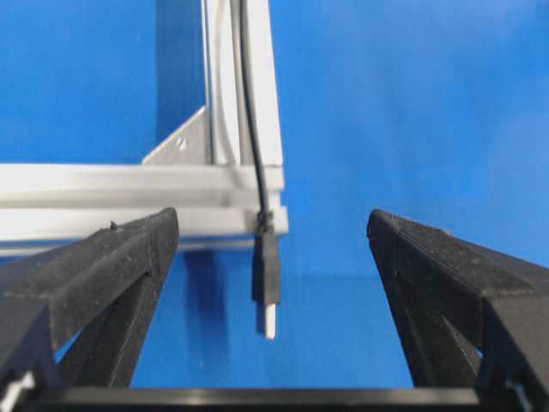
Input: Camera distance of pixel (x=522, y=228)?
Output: 287 mm
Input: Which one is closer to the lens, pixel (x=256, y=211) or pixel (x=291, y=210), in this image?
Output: Pixel (x=256, y=211)
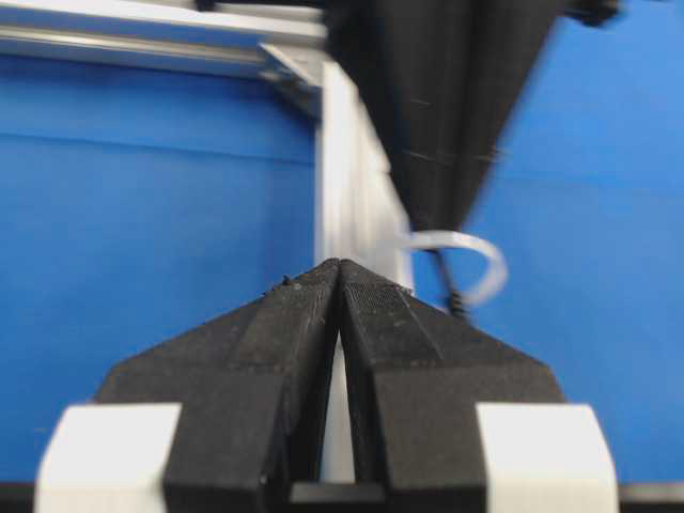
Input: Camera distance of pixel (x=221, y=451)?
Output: 64 mm
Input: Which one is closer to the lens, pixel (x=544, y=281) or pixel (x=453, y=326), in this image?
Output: Pixel (x=453, y=326)
